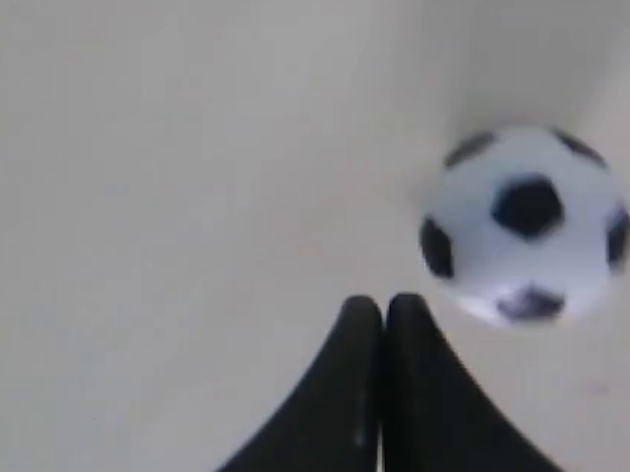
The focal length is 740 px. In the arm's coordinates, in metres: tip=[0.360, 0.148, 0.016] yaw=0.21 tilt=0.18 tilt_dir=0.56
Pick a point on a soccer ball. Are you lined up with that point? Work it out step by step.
Soccer ball: pixel (527, 223)
Spot straight below the gripper: (363, 271)
Gap right in the picture ≈ 0.025 m
Gap up in the picture ≈ 0.018 m
Picture right, in the arm's axes = (cos(yaw), sin(yaw)) = (cos(0.21), sin(0.21)) = (0.978, 0.208)
Picture up, in the arm's axes = (-sin(yaw), cos(yaw)) = (-0.208, 0.978)
Move = gap right * picture right + gap up * picture up = 0.025 * (0.978, 0.208) + 0.018 * (-0.208, 0.978) = (0.021, 0.023) m
Goal = tip + move = (0.360, 0.148) + (0.021, 0.023) = (0.381, 0.171) m
Distance to move = sqrt(0.021^2 + 0.023^2) = 0.031 m
Lined up (within 0.02 m)? 0.031 >= 0.02, so no
